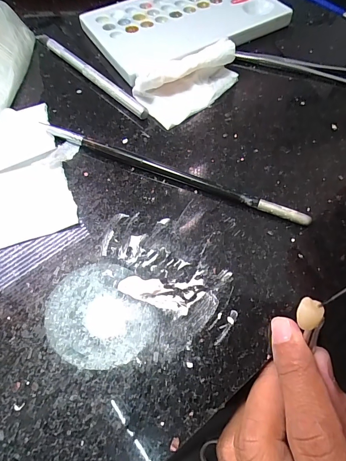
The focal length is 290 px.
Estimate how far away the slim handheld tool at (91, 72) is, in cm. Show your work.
Edge pixels: (38, 35), (147, 116)
Actual size parallel to the image plane ≈ 10.2 cm
Size in the image = √((147 - 38)² + (116 - 35)²) = 136 px
Distance from the camera = focal length · actual size / size in the image = 290 · 10.2 / 136 = 21.8 cm
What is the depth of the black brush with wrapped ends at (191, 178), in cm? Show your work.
Edge pixels: (46, 128), (311, 223)
Actual size parallel to the image plane ≈ 16.7 cm
Size in the image = √((311 - 46)² + (223 - 128)²) = 282 px
Distance from the camera = focal length · actual size / size in the image = 290 · 16.7 / 282 = 17.2 cm
